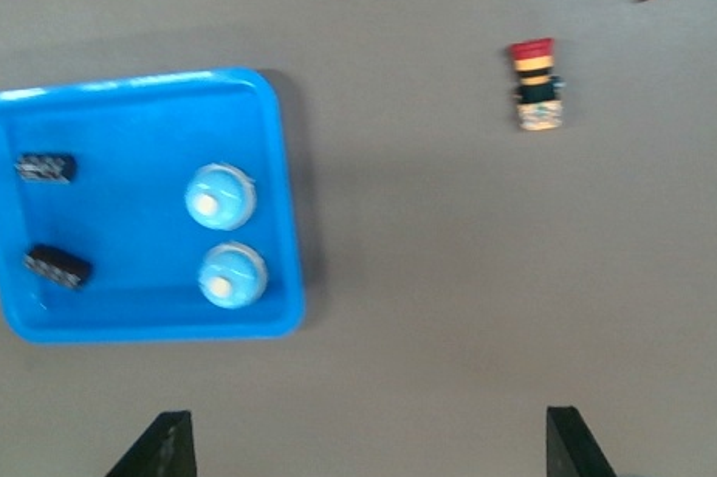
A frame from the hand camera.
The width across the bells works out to 6.1 centimeters.
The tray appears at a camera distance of 61.9 centimeters.
